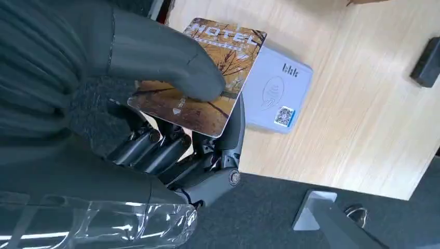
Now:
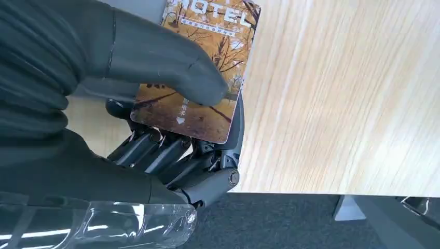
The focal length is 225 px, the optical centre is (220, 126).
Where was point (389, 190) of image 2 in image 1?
[359, 187]
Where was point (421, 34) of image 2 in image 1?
[387, 88]
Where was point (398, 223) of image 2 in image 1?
[345, 232]
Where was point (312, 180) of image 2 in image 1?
[318, 174]
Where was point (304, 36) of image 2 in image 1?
[330, 81]
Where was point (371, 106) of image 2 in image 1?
[357, 128]
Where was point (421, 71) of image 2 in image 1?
[385, 110]
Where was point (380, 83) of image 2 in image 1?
[364, 114]
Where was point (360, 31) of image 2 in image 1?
[358, 82]
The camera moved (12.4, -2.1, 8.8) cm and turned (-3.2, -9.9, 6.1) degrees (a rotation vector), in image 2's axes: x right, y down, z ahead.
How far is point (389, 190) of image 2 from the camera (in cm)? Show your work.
Same point in image 1: (359, 187)
Lens distortion: small
Corrected for the turn = (359, 187) rotated by (3.2, 9.9, -6.1) degrees = (424, 162)
Shift in x = 424 - 389 = 35 px
Pixels from centre = 424 - 220 = 204 px
Depth = (focal length × move right - pixels from centre × move ahead) / shift = (225 × 12.4 - 204 × 8.8) / 35 = (2790 - 1795.2) / 35 = 994.8 / 35 = 28.4 cm
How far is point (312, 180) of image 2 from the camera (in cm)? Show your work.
Same point in image 1: (318, 174)
Lens distortion: small
Corrected for the turn = (318, 174) rotated by (3.2, 9.9, -6.1) degrees = (372, 151)
Shift in x = 372 - 312 = 60 px
Pixels from centre = 372 - 220 = 152 px
Depth = (focal length × move right - pixels from centre × move ahead) / shift = (225 × 12.4 - 152 × 8.8) / 60 = (2790 - 1337.6) / 60 = 1452.4 / 60 = 24.2 cm
